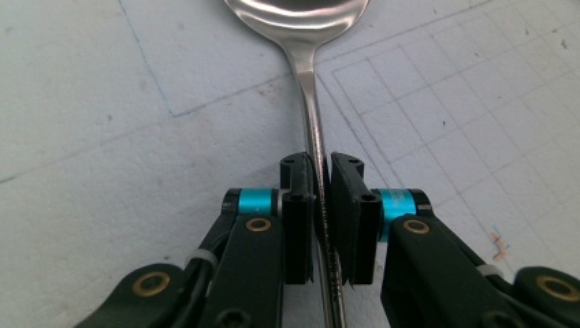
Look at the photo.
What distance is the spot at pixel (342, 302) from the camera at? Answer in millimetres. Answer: Approx. 88 mm.
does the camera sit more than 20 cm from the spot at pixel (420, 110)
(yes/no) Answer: No.
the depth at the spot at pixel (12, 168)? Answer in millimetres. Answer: Approx. 106 mm.
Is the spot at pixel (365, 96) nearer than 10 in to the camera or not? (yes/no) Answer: Yes.
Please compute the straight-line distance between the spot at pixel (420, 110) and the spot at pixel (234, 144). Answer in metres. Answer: Approx. 0.084 m.
